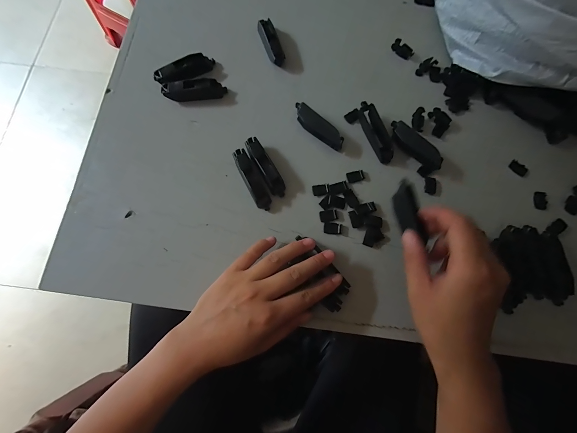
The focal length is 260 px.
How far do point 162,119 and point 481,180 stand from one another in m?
0.387

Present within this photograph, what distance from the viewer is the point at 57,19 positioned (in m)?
1.046

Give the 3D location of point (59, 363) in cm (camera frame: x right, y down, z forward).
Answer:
(-69.9, 45.0, 77.9)

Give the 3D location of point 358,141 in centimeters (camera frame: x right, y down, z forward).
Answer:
(8.6, -9.2, 31.0)

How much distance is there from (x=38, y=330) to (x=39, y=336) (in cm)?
1.7

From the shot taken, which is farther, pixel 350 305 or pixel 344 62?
pixel 344 62

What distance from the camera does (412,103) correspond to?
32.4 centimetres

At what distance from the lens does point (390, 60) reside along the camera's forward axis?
33.6 centimetres

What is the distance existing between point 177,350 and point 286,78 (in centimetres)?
33.1

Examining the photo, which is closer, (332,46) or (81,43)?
(332,46)

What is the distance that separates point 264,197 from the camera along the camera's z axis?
11.43 inches

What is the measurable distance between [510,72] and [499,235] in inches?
7.24

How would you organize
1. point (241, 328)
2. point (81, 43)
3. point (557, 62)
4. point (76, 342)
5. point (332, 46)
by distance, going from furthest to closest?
point (81, 43) > point (76, 342) > point (332, 46) > point (557, 62) > point (241, 328)

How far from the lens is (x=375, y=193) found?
0.298 meters

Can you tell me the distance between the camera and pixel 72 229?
281 mm

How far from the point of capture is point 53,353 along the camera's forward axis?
784 mm

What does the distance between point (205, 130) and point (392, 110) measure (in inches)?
9.20

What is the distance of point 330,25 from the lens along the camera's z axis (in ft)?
1.140

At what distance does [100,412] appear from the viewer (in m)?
0.233

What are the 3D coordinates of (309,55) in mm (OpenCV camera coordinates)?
(27, -212, 336)

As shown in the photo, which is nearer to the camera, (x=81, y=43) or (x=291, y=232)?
(x=291, y=232)

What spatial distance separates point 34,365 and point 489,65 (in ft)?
4.206

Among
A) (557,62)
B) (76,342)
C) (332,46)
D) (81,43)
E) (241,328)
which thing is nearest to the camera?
(241,328)
